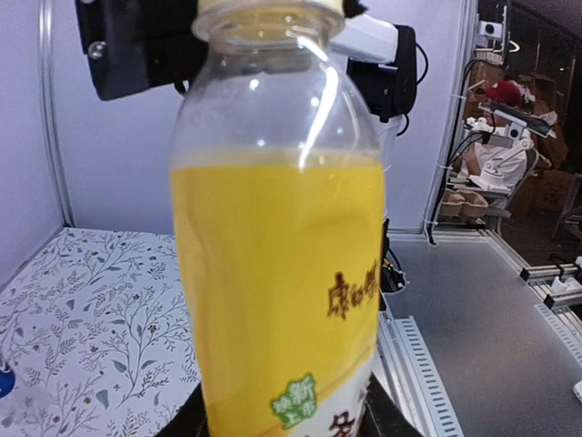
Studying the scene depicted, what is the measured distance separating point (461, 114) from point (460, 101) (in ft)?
0.104

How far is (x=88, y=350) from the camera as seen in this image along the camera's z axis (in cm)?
38.9

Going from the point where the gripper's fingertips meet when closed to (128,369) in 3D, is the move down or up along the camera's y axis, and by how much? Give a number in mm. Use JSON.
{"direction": "down", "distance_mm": 174}

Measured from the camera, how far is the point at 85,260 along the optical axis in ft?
1.929

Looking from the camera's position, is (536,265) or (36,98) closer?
(36,98)

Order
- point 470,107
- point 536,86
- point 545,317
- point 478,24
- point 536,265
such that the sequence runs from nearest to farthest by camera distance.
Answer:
point 545,317
point 478,24
point 470,107
point 536,265
point 536,86

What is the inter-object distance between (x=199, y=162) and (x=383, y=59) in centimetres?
38.2

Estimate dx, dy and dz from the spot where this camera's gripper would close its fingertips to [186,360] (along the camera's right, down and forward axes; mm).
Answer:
(-150, 164, 314)

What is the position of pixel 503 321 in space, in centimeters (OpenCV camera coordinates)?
(43.5, 21.6, 49.7)

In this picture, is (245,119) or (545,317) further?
(545,317)

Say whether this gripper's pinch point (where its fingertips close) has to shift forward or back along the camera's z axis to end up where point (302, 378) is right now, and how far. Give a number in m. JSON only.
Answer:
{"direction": "back", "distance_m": 0.049}

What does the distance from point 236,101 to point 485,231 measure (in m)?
1.033

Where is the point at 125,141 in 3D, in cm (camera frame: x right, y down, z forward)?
(-39.6, -17.9, 67.6)

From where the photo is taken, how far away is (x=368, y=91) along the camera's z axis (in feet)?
1.308

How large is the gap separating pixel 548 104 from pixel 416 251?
4147mm

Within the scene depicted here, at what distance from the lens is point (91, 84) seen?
606 mm

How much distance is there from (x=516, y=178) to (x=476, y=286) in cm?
95.8

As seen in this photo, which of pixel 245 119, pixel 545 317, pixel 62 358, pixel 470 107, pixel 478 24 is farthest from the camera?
pixel 470 107

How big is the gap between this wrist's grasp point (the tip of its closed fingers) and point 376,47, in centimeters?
36.0

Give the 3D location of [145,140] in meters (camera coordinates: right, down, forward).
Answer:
(-0.341, -0.178, 0.678)

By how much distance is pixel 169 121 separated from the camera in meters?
0.661

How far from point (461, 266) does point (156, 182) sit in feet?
2.571

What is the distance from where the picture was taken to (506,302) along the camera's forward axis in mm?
551

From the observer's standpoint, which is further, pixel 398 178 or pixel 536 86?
pixel 536 86

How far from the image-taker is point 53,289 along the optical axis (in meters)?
0.490

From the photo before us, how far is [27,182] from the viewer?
1.891ft

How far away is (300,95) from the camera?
47 millimetres
